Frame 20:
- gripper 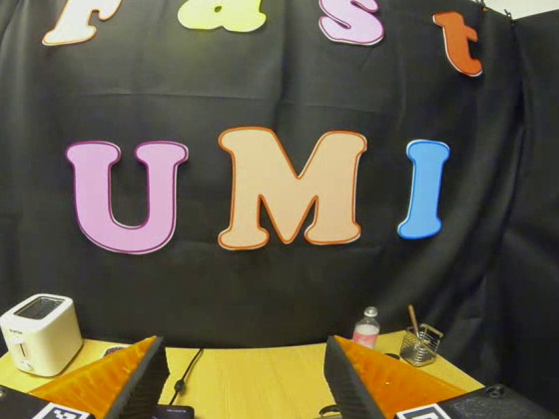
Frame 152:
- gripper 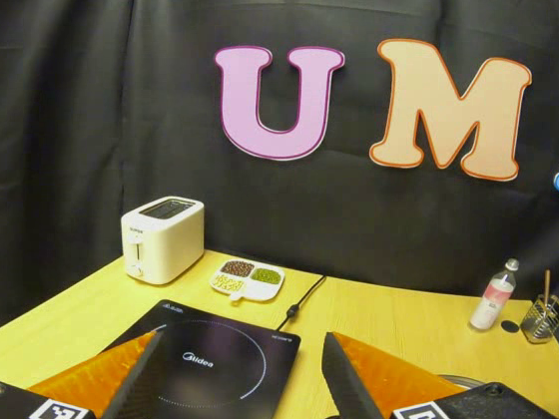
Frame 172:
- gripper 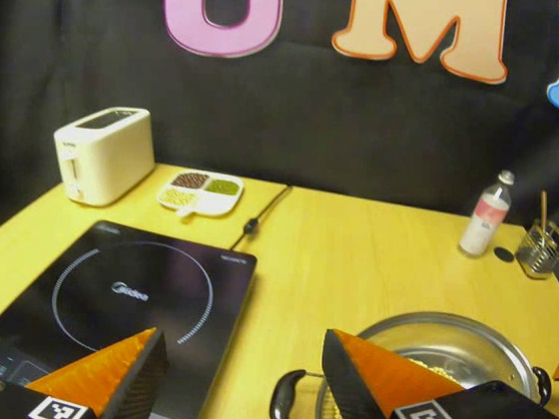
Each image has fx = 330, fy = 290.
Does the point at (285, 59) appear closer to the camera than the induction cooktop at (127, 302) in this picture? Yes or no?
no
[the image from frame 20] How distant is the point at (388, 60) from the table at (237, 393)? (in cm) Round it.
Around 99 centimetres.
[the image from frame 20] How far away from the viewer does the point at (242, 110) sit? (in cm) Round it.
That's 69 centimetres.
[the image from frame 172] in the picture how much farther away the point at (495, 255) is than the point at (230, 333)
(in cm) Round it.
The point at (495, 255) is farther by 22 centimetres.
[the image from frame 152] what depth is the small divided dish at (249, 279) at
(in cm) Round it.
Roughly 69 centimetres from the viewpoint.
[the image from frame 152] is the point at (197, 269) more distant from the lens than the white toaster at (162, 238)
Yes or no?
yes
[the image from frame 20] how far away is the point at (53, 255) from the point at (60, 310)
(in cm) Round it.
Just about 16 centimetres.
